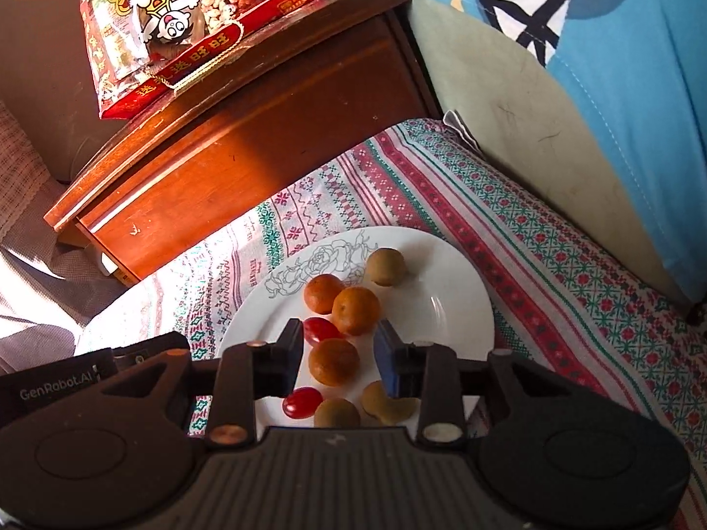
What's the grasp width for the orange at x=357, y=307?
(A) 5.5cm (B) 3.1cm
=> (B)
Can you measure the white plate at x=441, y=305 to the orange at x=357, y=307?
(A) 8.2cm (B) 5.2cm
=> (B)
